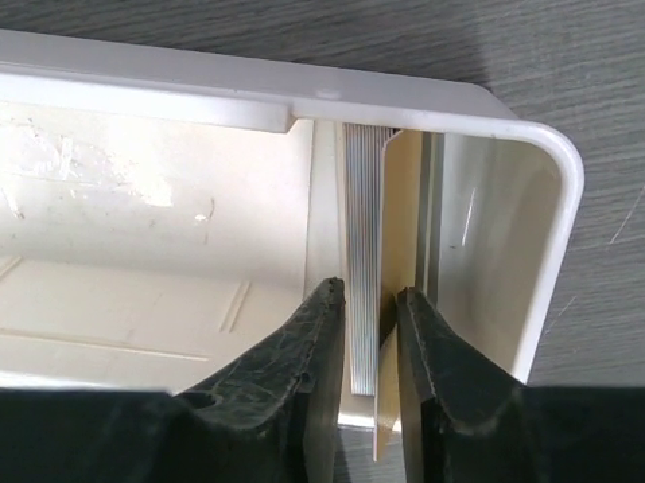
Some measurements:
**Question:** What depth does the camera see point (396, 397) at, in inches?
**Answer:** 6.1

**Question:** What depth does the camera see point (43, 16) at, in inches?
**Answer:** 7.5

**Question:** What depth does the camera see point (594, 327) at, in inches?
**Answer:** 8.6

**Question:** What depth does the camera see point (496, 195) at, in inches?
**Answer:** 7.2

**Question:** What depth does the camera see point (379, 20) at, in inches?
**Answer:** 6.9

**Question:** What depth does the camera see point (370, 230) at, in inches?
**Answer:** 5.7

